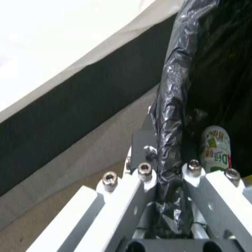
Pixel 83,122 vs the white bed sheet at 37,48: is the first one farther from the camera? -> Yes
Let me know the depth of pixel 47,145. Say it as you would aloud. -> Thirty-four centimetres
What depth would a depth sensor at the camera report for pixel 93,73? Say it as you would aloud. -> Thirty-one centimetres
